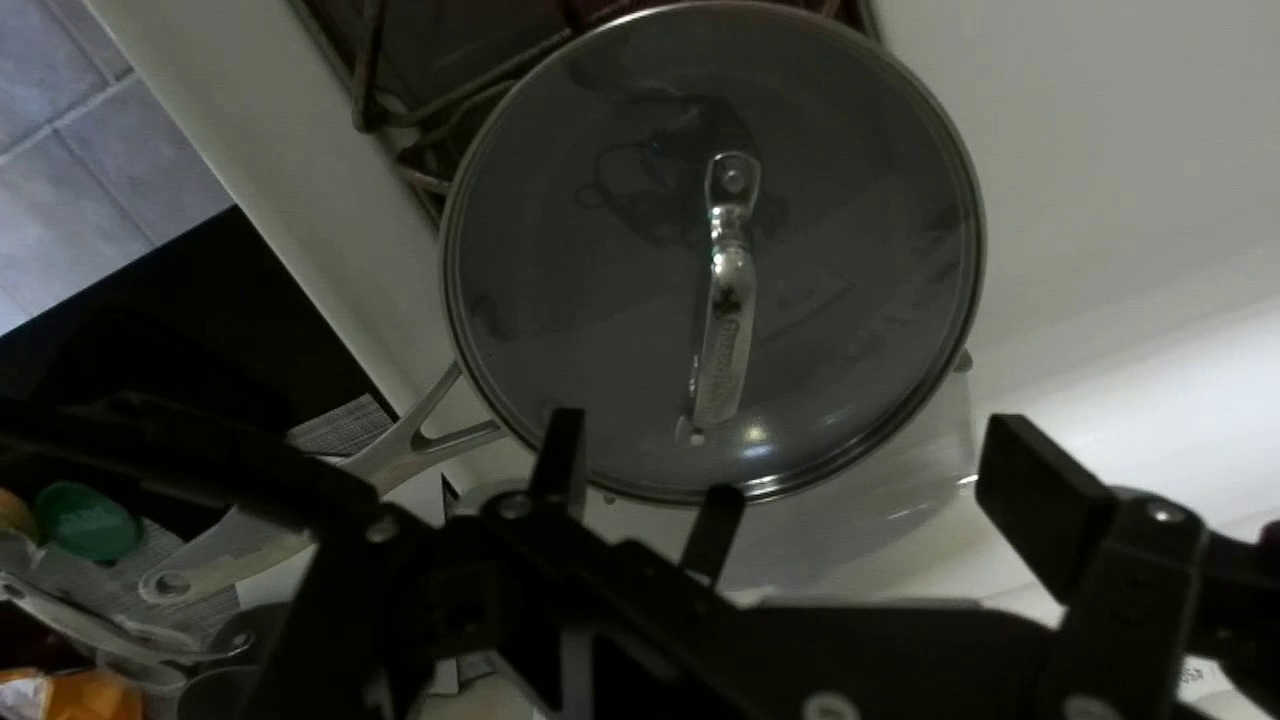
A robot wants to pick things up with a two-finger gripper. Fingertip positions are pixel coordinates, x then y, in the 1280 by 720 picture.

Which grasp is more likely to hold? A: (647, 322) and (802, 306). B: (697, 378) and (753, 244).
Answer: A

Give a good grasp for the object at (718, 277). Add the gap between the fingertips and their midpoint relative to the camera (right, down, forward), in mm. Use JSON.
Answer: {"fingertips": [[674, 313], [772, 322]], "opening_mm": 38, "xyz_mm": [31, -18, 288]}

